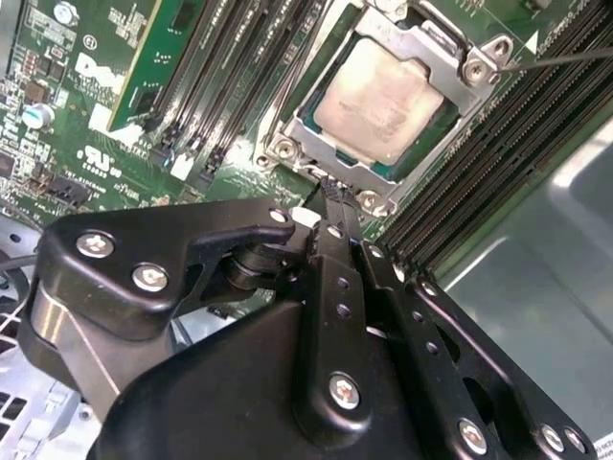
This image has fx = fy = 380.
Judging by depth only, is the point at (225,285) nearer to the viewer than the point at (337,143)? Return a boolean.
Answer:
true
Along the viewing direction, how far away is the point at (158,242) (millimetres)?
Answer:
~78 mm
In this photo, does the point at (492,163) lie less than 400 mm from the point the shot was taken from? Return a boolean.
Answer:
true
Compare the point at (549,312) with the point at (167,195): which one is closer to the camera?
Answer:
the point at (549,312)
Checking: how far is the point at (605,163) from my camera right now (millimetres)?
Answer:
~165 mm
